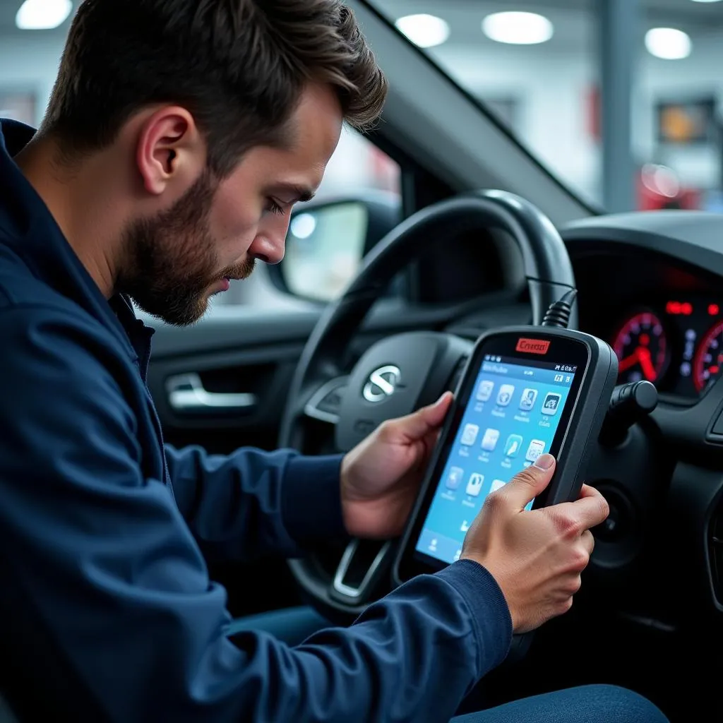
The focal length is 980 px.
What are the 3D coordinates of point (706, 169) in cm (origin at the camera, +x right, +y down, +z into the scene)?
(350, -195, 998)

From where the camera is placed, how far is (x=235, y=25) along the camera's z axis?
0.76 metres

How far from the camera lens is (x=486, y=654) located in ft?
2.41

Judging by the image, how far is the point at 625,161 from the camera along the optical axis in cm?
280

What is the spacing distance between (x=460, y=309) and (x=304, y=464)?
63 centimetres

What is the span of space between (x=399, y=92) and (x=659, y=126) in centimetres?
920

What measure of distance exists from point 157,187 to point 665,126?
983cm

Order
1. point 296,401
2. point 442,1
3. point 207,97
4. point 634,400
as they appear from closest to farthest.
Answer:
point 207,97, point 634,400, point 296,401, point 442,1

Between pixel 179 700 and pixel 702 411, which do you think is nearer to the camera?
pixel 179 700

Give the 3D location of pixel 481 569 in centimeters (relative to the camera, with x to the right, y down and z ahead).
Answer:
(9, 16, 76)

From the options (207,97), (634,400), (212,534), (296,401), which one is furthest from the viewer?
(296,401)

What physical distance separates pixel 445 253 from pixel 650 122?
942 cm

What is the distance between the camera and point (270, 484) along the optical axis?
1146 mm

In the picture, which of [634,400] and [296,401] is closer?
[634,400]

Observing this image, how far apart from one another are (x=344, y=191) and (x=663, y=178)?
673cm

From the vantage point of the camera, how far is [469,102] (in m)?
1.55

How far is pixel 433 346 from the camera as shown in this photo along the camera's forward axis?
124 cm

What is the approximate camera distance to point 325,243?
2035 mm

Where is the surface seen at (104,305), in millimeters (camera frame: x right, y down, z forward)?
(-192, -42, 736)

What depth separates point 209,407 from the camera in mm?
1782

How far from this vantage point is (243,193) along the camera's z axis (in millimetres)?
800

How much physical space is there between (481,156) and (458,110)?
8 centimetres

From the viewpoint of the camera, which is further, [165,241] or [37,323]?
[165,241]
